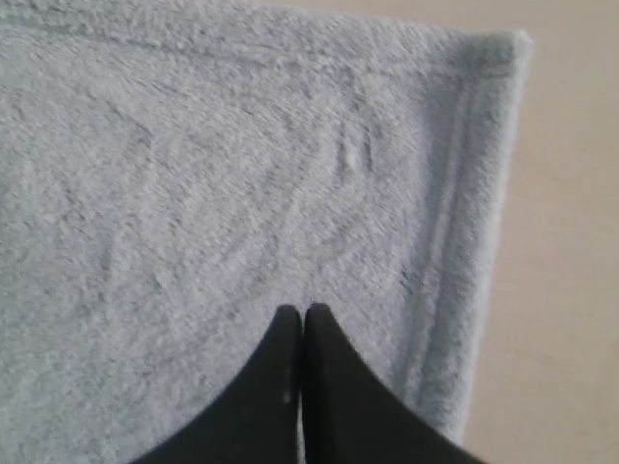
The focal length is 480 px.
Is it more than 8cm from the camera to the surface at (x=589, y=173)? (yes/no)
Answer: yes
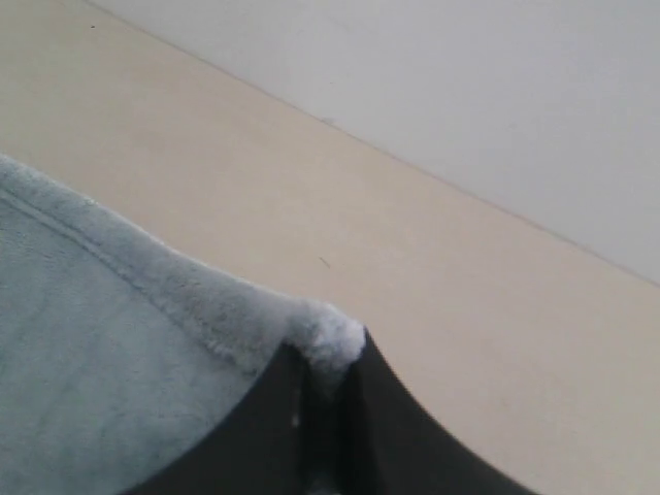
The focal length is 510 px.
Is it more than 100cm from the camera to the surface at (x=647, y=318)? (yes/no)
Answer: no
